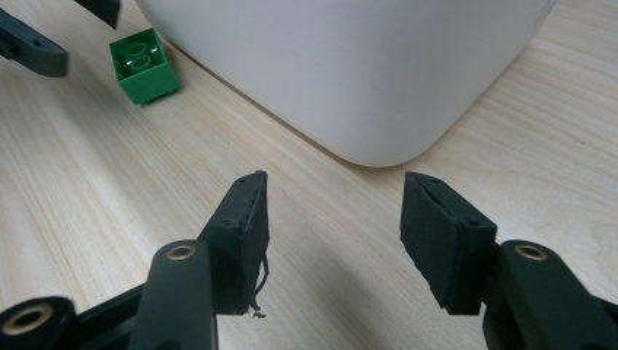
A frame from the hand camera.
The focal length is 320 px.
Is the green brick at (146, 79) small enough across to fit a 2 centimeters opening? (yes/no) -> no
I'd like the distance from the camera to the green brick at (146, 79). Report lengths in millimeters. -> 195 millimeters
